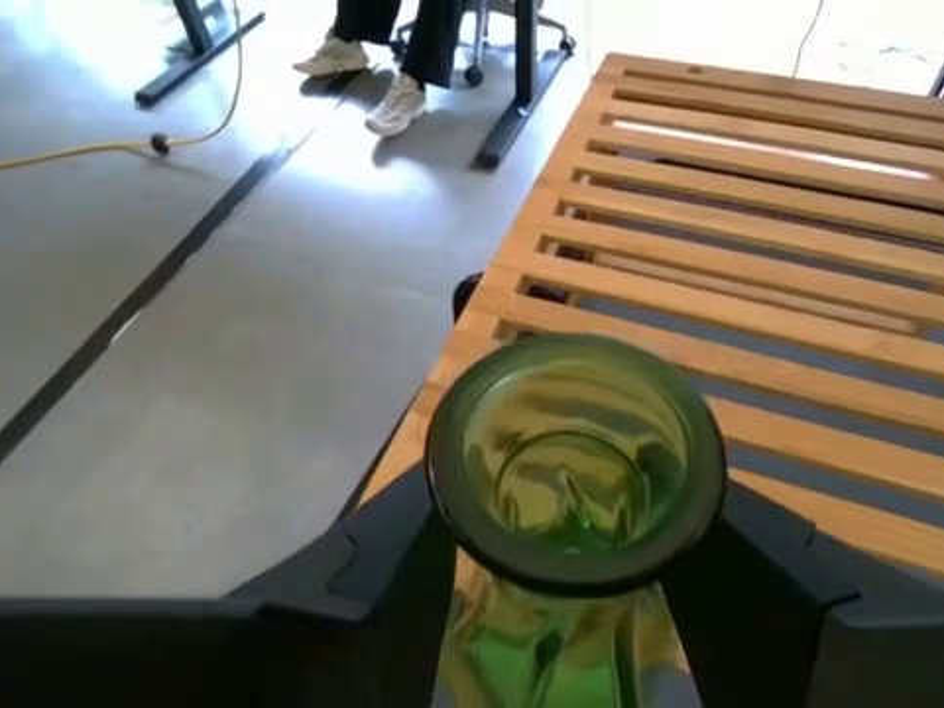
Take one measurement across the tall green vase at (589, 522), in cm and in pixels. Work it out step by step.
Real size ~ 3.3 cm
Edge pixels: (447, 522), (710, 522)
Size in pixels = 710 - 447 = 263 px
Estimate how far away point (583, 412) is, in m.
0.10
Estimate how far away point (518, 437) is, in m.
0.09
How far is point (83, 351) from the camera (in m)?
1.62
